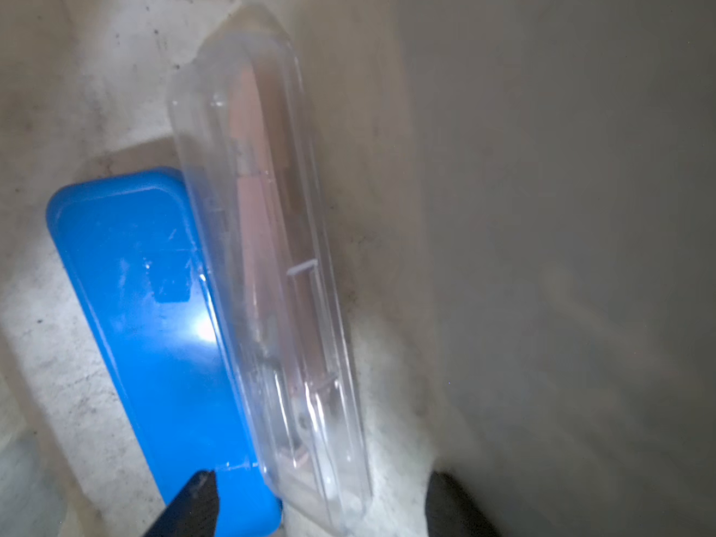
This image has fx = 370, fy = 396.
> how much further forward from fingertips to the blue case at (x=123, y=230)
1.7 inches
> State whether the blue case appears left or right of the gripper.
left
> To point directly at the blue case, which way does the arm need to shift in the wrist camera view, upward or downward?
up
